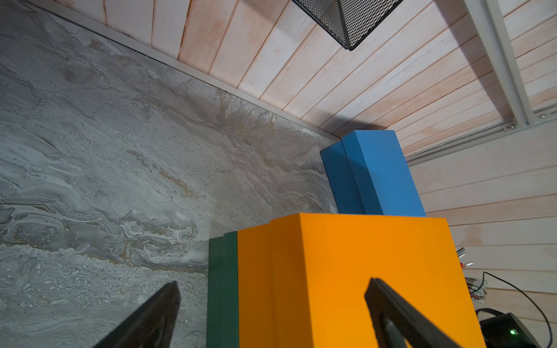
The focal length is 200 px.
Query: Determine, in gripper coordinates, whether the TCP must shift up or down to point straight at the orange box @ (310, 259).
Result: down
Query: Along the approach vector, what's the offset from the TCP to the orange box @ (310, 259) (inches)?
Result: 1.6
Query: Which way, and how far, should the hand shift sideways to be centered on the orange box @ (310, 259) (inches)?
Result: 1.0 to the right
